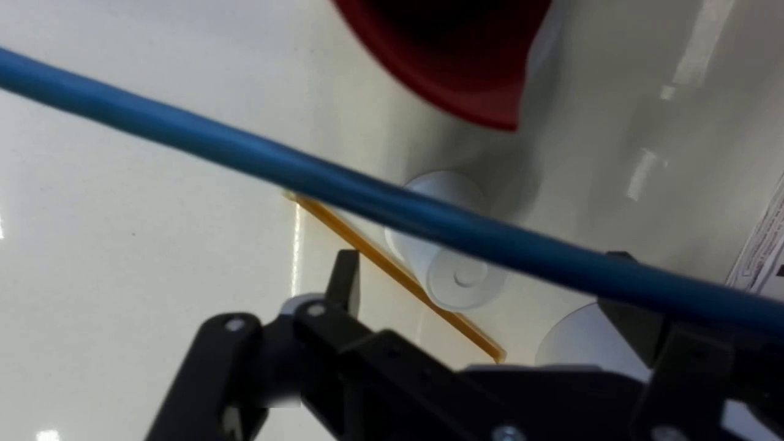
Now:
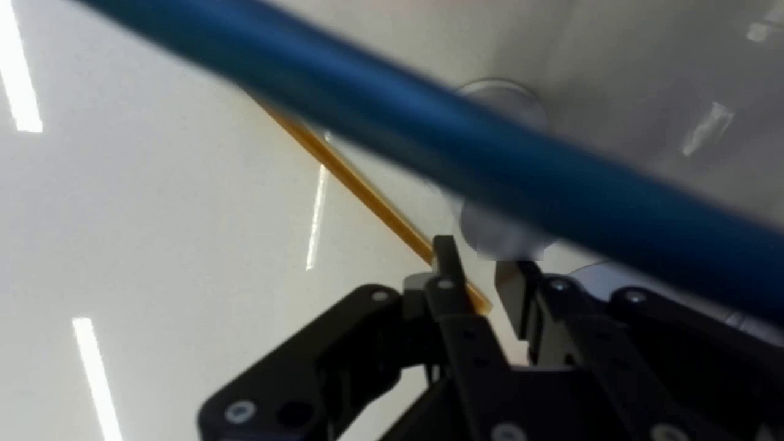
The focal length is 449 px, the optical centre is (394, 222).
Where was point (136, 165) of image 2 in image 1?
[215, 278]
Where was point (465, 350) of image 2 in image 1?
on the gripper
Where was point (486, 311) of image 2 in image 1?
[502, 358]
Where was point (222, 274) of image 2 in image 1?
hidden
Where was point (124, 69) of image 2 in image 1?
[212, 207]
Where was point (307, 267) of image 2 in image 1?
hidden
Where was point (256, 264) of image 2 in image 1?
hidden
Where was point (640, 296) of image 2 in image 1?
on the gripper
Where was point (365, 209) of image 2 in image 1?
[396, 288]
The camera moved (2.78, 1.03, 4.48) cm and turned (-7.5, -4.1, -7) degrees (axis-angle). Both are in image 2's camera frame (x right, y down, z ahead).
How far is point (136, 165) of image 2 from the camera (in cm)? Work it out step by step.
Same point in image 1: (215, 278)
Lens distortion: small
With the camera's turn undone = (215, 278) rotated by (7.5, 4.1, 7) degrees = (250, 199)
Parallax in x = 250 - 136 = 114 px
Pixels from centre = 250 - 394 = -144 px
Depth = (focal length * move right - pixels from centre * move ahead) / parallax = (449 * 2.78 - (-144) * 4.48) / 114 = (1248.22 - (-645.12)) / 114 = 1893.34 / 114 = 16.6 cm
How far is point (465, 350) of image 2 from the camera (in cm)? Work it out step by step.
Same point in image 1: it moves with the camera, so can't triangulate
Depth ≈ 9.2 cm
